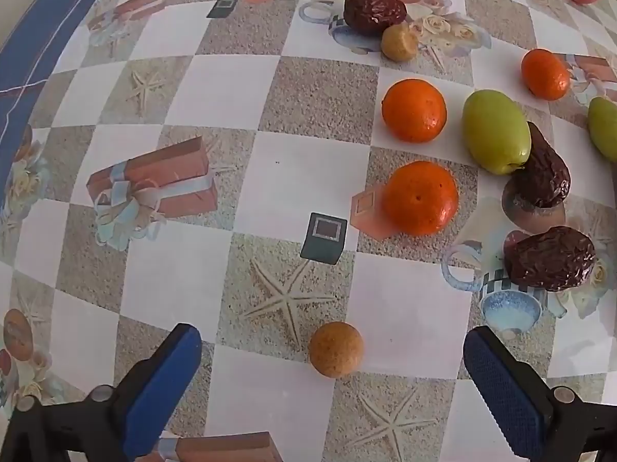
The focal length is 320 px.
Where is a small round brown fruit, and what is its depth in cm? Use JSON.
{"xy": [336, 349], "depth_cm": 13.3}
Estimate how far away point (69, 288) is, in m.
0.16
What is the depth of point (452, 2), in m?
0.19
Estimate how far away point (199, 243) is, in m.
0.16
